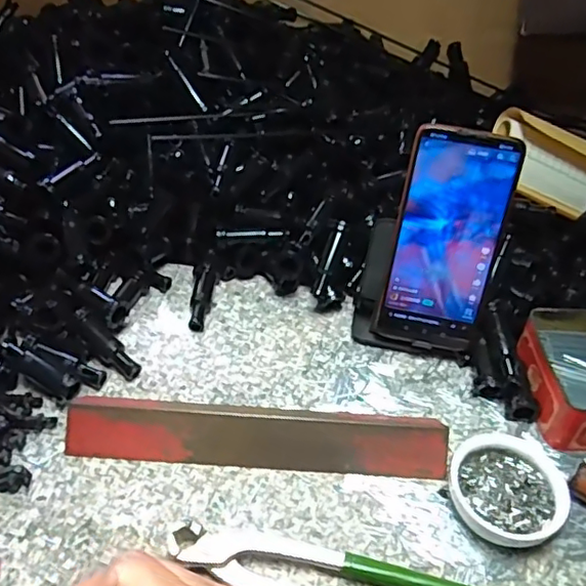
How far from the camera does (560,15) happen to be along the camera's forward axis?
0.526 m

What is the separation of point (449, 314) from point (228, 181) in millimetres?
228

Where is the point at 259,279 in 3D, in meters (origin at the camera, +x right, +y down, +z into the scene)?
(-0.031, -0.013, 0.556)

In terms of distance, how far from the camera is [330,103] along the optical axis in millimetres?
577

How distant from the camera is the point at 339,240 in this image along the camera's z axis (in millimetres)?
512

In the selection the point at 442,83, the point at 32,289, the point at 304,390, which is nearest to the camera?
the point at 304,390

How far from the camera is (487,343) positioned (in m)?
0.472

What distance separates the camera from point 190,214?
54.7 cm

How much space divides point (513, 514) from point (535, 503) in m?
0.017

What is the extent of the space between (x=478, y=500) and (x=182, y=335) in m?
0.259

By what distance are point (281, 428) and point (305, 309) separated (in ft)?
0.476

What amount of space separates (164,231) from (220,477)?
0.785 ft

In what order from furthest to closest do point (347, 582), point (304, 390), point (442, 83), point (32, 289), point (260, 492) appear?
1. point (442, 83)
2. point (32, 289)
3. point (304, 390)
4. point (260, 492)
5. point (347, 582)

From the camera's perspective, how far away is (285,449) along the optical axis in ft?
1.351

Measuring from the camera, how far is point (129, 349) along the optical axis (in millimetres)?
483

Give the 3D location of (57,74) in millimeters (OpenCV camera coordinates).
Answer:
(-226, -210, 578)

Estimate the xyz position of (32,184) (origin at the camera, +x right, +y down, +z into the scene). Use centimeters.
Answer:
(-22.1, -9.2, 50.8)

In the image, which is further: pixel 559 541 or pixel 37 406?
pixel 37 406

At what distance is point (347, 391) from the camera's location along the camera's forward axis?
46.6 centimetres

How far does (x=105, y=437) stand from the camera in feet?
1.363

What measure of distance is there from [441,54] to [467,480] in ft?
1.483

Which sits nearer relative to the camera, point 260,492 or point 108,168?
point 260,492
